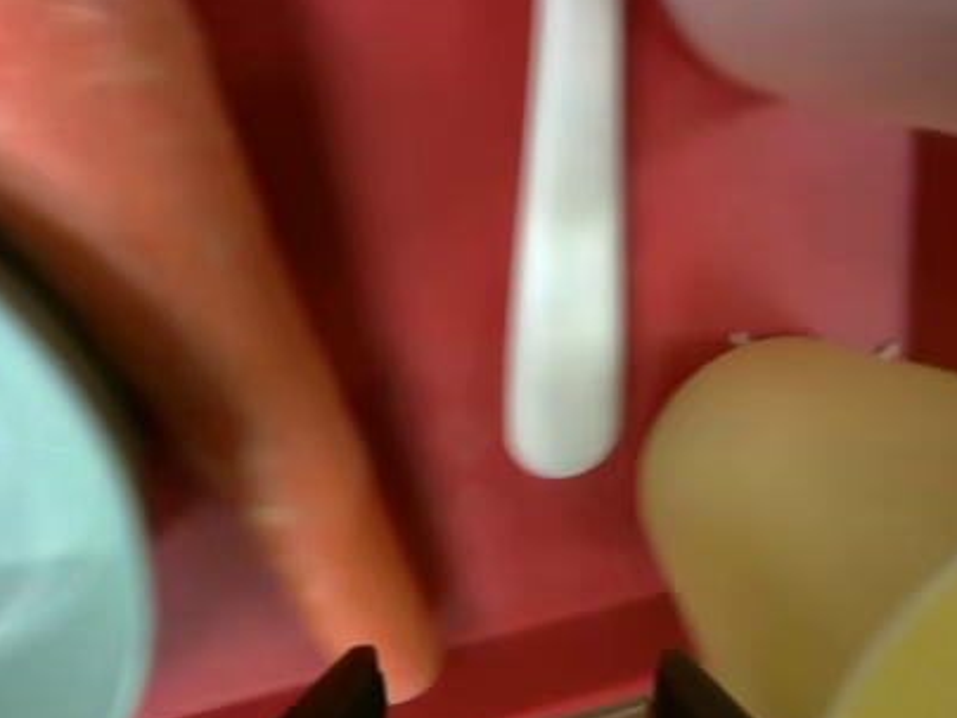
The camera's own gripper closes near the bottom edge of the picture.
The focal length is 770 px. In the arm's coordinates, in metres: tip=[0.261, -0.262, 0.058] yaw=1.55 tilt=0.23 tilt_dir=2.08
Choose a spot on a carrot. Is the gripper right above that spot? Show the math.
Carrot: at (41, 81)
Spot straight below the gripper: (457, 479)
Offset right in the image ≈ -0.049 m
Offset up in the image ≈ 0.070 m
Image right, in the arm's axes = (cos(yaw), sin(yaw)) = (cos(1.55), sin(1.55)) = (0.021, 1.000)
Image up, in the arm's axes = (-sin(yaw), cos(yaw)) = (-1.000, 0.021)
Move = offset right · image right + offset up · image up = -0.049 · (0.021, 1.000) + 0.070 · (-1.000, 0.021) = (-0.071, -0.048) m
Target = tip + move = (0.261, -0.262) + (-0.071, -0.048) = (0.190, -0.310) m
Distance to move = √((-0.071)² + (-0.048)²) = 0.086 m
Lined up (within 0.02 m)? 0.086 ≥ 0.02, so no
